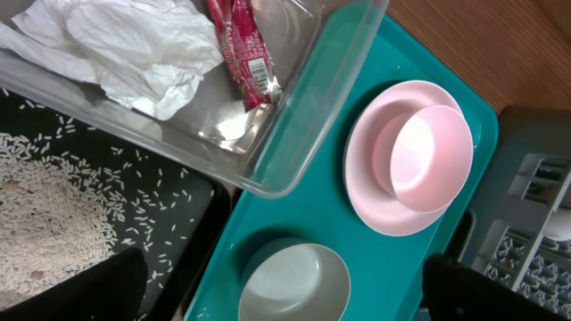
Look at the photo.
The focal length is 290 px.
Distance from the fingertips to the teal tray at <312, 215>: 23.8 cm.
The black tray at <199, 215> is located 20.4 cm from the end effector's fingertips.
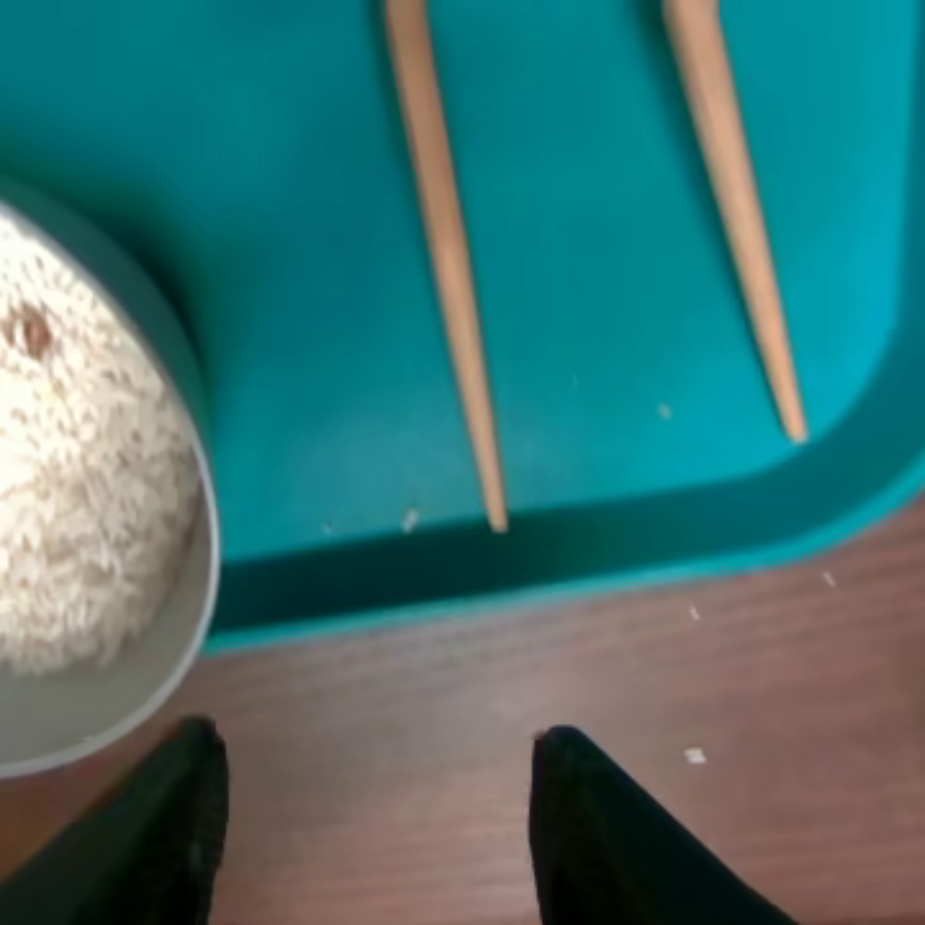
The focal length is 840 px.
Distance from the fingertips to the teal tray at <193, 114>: 11.6 cm.
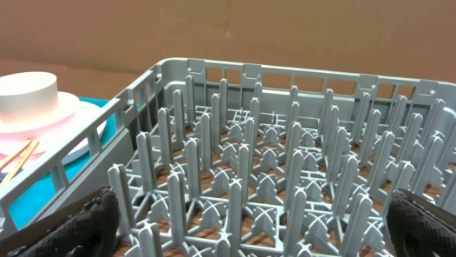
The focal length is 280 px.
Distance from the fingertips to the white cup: 37.8 cm.
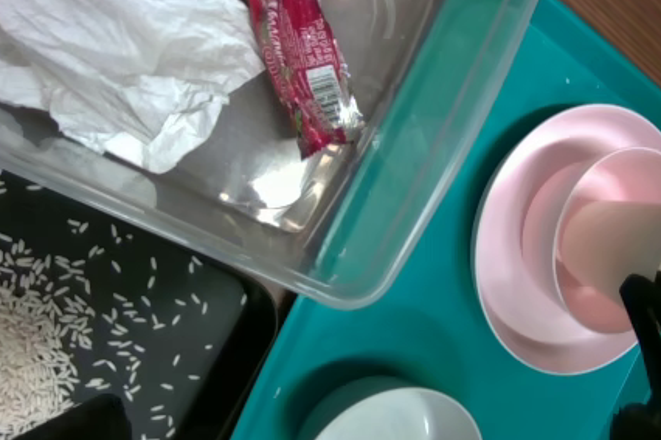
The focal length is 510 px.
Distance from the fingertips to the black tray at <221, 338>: 20.4 cm.
